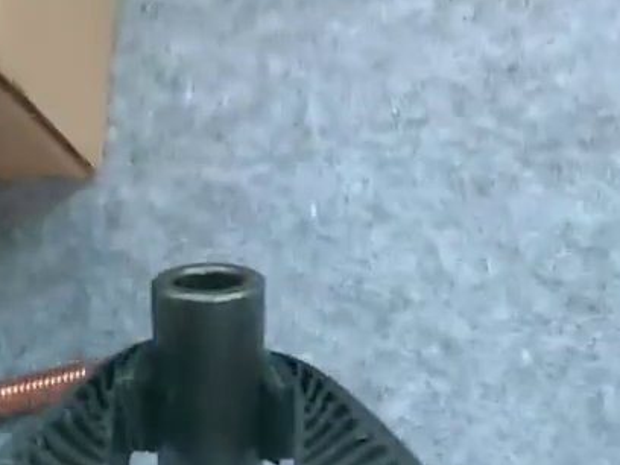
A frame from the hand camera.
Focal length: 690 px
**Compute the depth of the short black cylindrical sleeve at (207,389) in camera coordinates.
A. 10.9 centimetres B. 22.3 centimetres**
A

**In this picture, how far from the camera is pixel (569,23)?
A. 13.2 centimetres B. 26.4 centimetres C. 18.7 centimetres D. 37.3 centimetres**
C

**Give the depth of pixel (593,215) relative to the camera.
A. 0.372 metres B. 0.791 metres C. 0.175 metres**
C

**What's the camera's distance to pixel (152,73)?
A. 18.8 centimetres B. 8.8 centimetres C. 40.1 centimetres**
A

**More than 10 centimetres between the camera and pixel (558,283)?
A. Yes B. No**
A

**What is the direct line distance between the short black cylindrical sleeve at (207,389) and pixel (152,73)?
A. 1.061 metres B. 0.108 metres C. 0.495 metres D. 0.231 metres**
B

